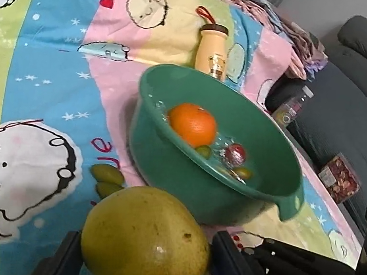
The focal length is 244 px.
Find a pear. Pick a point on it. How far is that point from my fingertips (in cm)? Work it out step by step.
Where the fingertips would meet: at (150, 237), depth ≈ 13.1 cm
Pear: at (146, 242), depth ≈ 9.3 cm
Forward = object depth - fingertip depth = 9.3 - 13.1 = -3.8 cm
Right of the fingertips ≈ -0.2 cm
Down from the fingertips ≈ -0.8 cm
Total distance = sqrt(forward^2 + right^2 + down^2) = sqrt((-3.8)^2 + (-0.2)^2 + (-0.8)^2) = 3.9 cm
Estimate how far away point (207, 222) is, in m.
0.217
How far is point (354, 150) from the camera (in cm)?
56.9
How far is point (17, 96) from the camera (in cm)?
23.4
